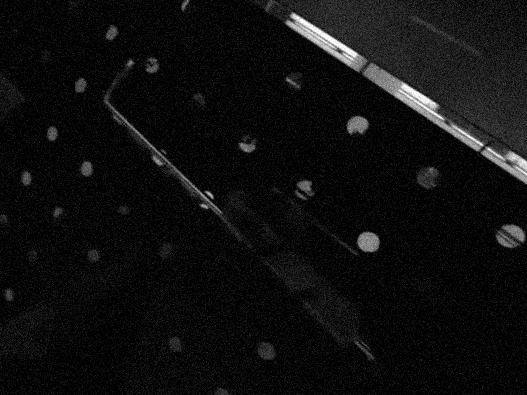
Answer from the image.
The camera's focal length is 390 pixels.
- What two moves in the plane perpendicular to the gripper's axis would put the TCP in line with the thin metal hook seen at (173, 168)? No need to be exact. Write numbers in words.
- Left: three centimetres / up: one centimetre
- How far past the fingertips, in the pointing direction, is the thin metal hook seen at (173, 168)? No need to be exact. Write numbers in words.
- Eight centimetres
